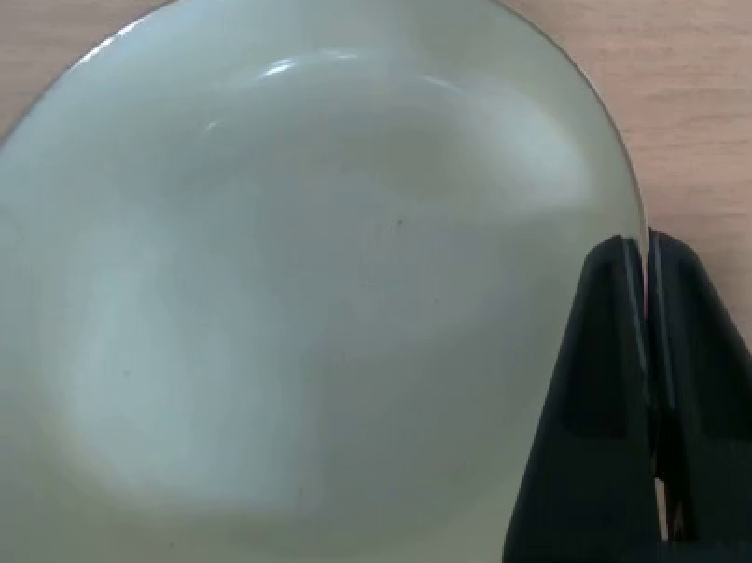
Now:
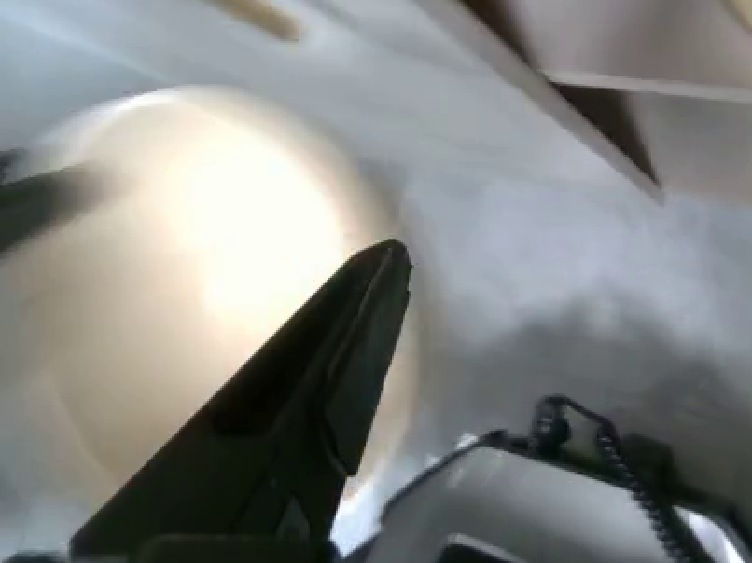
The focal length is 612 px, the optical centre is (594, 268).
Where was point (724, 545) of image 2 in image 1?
out of view
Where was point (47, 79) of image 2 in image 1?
out of view
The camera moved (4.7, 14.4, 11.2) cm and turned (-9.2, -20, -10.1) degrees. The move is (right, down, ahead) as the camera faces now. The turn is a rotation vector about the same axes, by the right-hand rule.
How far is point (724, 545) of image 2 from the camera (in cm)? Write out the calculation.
Same point in image 1: out of view, so can't triangulate
Depth ≈ 51.7 cm
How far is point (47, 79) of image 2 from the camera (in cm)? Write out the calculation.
Same point in image 1: out of view, so can't triangulate
Depth ≈ 51.0 cm
